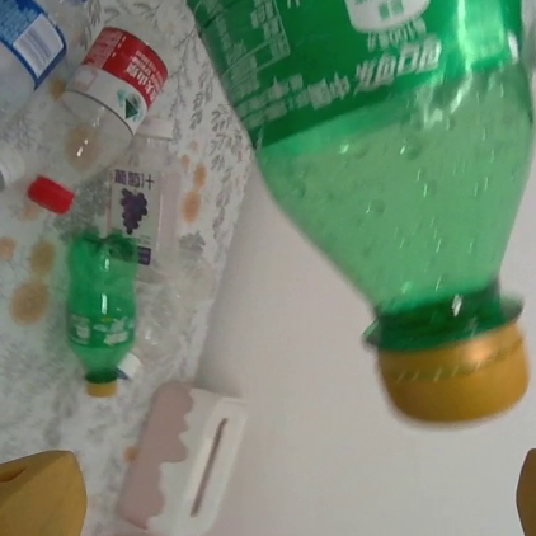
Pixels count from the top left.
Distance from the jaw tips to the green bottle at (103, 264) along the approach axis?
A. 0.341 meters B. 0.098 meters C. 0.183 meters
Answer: A
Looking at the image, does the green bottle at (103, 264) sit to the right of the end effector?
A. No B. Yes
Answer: A
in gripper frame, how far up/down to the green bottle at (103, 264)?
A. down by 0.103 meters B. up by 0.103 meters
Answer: A
